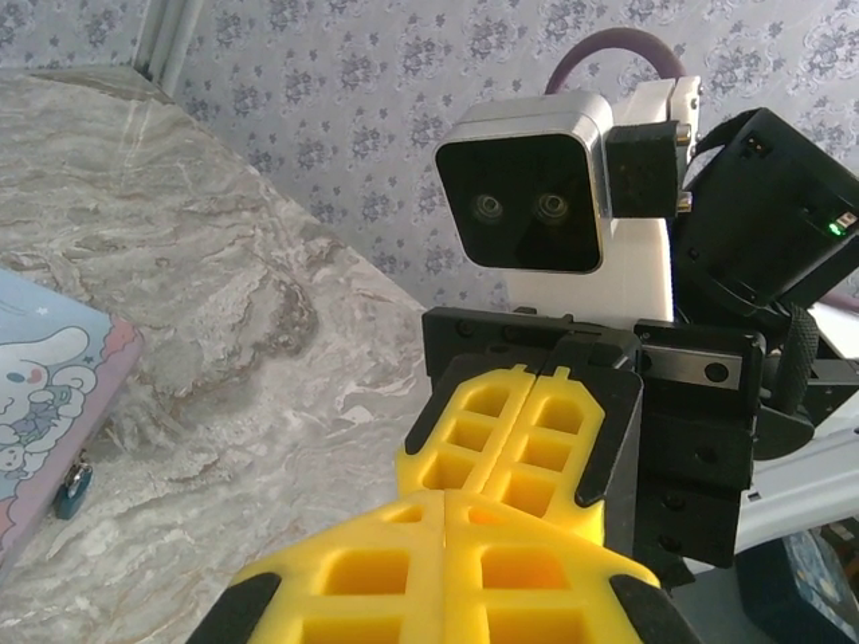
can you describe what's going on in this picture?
yellow gripper fingers poke in from the bottom, and another robot gripper with yellow fingers and a two-lens camera sits just past them. there's a grey marbled surface with a pastel cartoon item on the left, and flowery wallpaper behind it all.
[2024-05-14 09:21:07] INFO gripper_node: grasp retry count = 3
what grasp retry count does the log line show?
3 retries
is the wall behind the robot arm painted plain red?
no, it's covered in a pale floral pattern.
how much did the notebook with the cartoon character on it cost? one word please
unknown
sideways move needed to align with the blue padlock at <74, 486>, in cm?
Relative to the jaws, the side-to-side position of the blue padlock at <74, 486> is 21.4 centimetres to the left.
